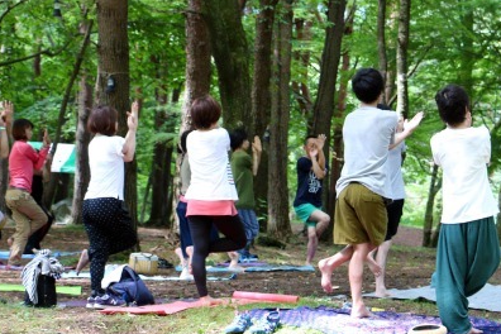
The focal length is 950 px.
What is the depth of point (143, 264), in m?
11.35
